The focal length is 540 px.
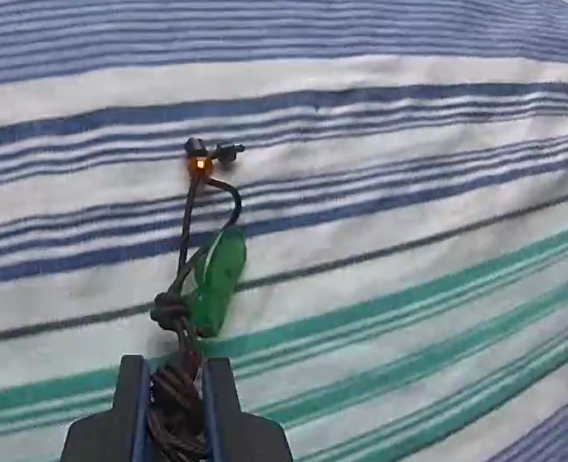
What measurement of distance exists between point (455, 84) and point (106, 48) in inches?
5.52

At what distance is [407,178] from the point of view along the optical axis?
182mm

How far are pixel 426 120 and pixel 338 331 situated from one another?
0.092 meters

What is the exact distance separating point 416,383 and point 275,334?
0.049 metres

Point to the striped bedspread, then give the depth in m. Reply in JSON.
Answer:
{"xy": [0, 147], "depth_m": 0.130}

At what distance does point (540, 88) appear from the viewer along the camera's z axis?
9.50 inches

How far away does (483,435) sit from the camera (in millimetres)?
161

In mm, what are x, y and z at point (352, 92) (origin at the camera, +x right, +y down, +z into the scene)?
(25, -49, 186)

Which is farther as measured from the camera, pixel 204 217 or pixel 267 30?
pixel 267 30

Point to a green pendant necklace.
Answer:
[215, 284]

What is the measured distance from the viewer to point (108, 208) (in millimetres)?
136

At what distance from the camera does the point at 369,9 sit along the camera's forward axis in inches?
8.22

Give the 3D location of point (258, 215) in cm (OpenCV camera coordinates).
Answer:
(-0.7, -0.4, 15.4)

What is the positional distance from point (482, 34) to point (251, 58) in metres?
0.132

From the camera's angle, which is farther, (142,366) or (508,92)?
(508,92)

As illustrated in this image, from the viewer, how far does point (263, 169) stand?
16.0cm

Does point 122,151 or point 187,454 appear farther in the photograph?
point 122,151

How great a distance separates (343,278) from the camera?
15.8 cm

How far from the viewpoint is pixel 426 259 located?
17.3cm
